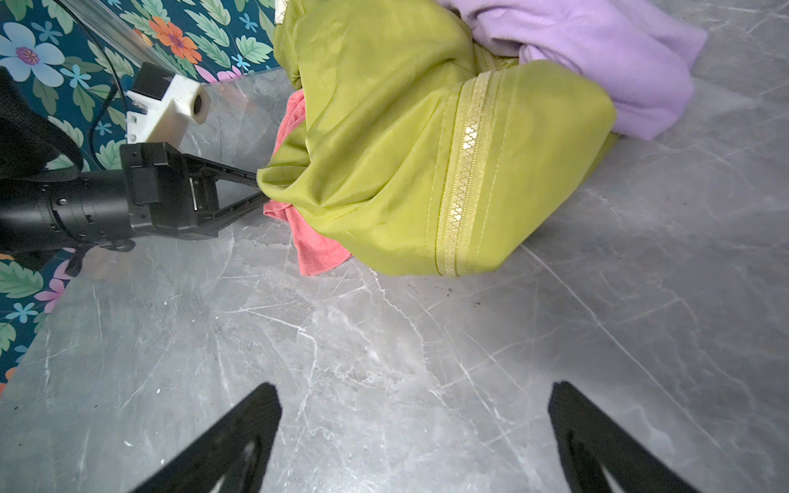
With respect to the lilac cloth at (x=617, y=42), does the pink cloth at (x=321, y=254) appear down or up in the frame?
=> down
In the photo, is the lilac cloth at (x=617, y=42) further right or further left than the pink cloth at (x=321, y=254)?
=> right
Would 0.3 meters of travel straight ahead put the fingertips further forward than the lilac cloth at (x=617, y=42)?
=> yes
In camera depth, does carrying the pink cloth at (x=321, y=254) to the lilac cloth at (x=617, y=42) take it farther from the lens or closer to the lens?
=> closer
